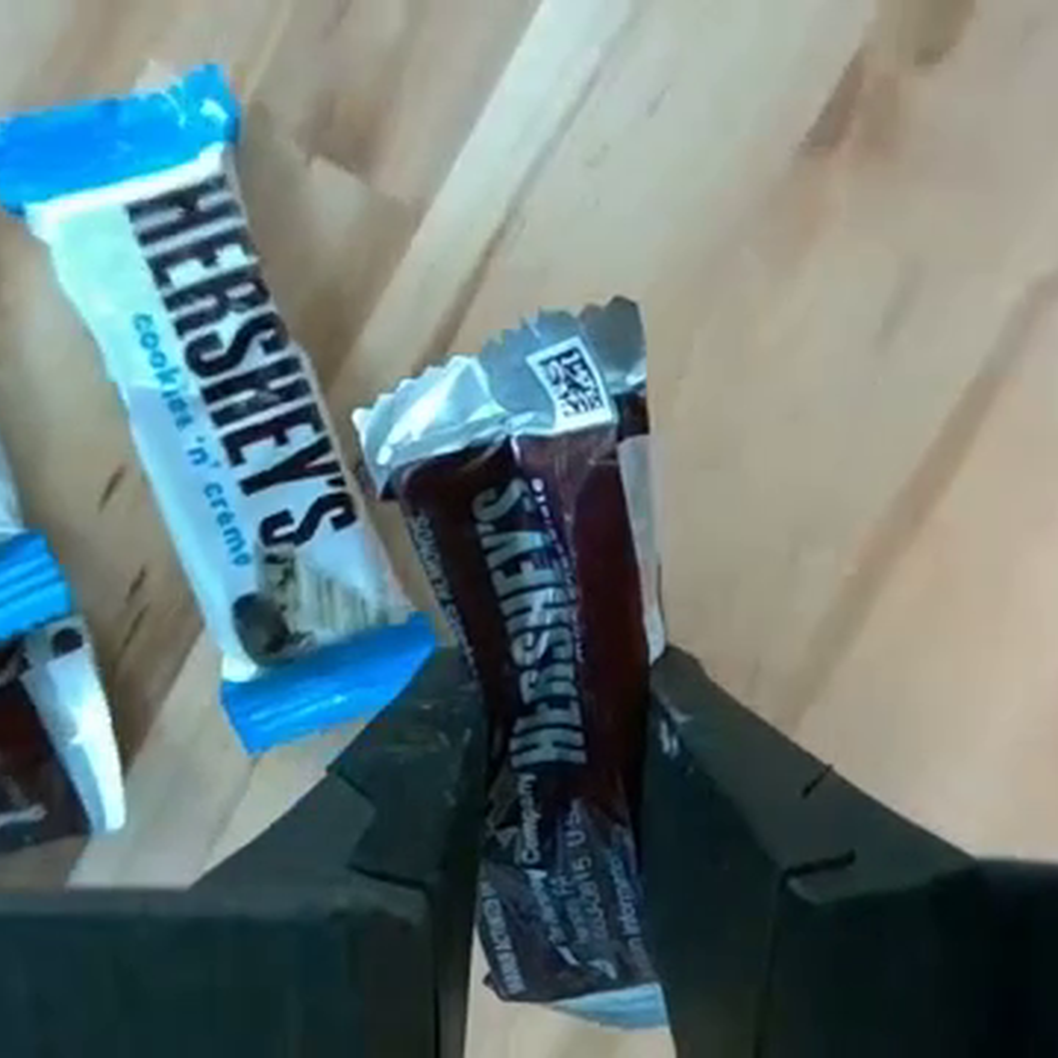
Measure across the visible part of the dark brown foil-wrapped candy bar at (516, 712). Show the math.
Physical size ≈ 7.1 cm
Edges: (497, 340), (532, 1000)
Size in the image = √((532 - 497)² + (1000 - 340)²) = 661 px
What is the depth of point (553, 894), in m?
0.098
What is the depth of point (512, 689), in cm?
9.4
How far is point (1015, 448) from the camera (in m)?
0.156
